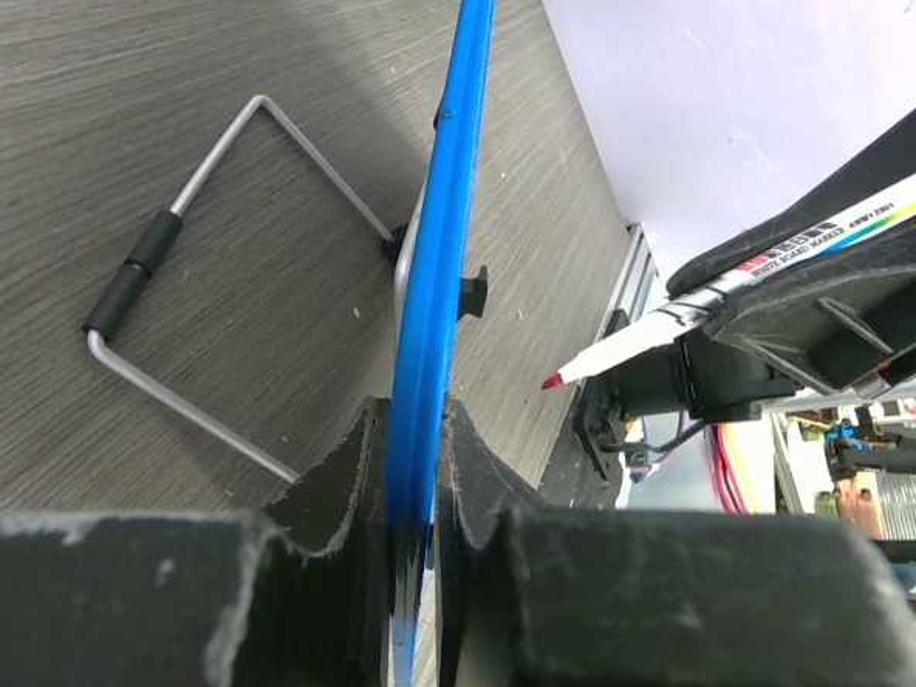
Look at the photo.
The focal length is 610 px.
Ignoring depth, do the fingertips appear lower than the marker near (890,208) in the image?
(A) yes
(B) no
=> (A)
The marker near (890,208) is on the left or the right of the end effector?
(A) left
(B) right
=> (B)
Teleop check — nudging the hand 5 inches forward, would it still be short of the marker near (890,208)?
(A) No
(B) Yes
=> (A)
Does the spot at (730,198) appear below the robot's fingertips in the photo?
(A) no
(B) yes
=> (A)
